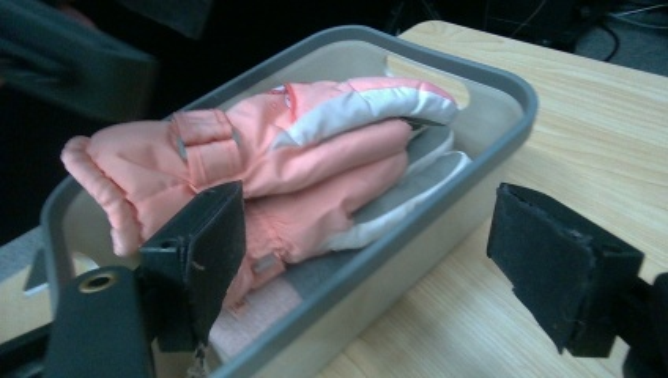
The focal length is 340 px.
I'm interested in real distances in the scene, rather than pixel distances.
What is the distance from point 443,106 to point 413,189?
0.167ft

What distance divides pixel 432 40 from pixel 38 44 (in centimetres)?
41.5

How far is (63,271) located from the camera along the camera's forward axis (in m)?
0.182

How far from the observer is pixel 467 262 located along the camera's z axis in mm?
225

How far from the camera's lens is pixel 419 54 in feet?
0.794

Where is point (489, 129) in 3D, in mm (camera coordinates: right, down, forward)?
(105, -40, 230)

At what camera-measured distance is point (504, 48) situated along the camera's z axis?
37.7cm

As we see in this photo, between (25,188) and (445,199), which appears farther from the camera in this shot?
(25,188)

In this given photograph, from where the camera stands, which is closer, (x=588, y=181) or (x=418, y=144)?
(x=418, y=144)

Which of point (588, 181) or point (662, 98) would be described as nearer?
point (588, 181)

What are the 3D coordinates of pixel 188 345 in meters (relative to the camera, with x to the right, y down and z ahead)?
(-0.029, 0.032, 0.068)

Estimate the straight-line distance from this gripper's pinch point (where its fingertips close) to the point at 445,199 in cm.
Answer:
6.2

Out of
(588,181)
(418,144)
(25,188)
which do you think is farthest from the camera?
(25,188)

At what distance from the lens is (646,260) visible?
201mm

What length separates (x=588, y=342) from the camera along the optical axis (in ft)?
0.223

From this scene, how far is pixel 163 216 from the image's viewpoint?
0.125 meters

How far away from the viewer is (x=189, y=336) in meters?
0.068

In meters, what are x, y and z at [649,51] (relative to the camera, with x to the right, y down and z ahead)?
(1.131, -0.491, 1.219)

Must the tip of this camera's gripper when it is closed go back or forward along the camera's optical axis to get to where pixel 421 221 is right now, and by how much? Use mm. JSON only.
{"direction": "forward", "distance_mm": 42}

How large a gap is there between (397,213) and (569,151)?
0.168m

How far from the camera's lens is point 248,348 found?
128mm

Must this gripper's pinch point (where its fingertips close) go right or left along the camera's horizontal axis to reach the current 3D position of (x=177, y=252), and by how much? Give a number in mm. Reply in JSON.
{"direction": "left", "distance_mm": 38}

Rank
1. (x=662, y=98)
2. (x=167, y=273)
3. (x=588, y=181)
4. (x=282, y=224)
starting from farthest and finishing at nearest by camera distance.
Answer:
1. (x=662, y=98)
2. (x=588, y=181)
3. (x=282, y=224)
4. (x=167, y=273)

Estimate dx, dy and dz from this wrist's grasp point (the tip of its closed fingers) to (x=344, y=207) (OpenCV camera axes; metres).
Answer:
(-0.003, 0.003, 0.069)

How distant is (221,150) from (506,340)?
181 mm

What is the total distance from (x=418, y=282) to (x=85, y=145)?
0.633 feet

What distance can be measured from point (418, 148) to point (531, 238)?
0.146 metres
